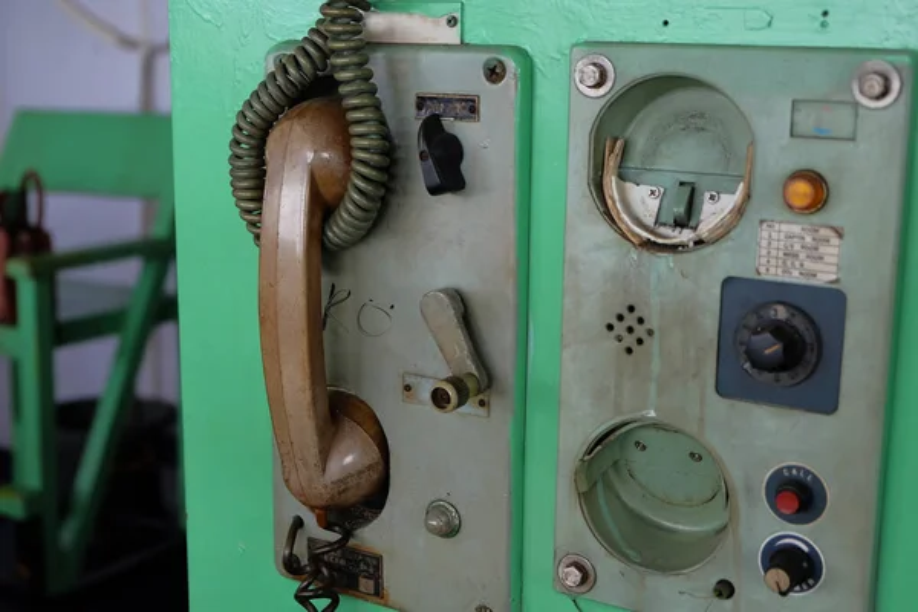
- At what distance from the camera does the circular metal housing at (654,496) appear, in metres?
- 1.039 m
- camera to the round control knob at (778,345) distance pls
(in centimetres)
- 95.5 cm
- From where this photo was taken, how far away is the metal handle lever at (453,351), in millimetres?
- 1050 mm
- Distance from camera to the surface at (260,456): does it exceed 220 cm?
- nope
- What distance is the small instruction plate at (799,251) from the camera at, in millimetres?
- 954 mm
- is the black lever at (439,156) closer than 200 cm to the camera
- yep
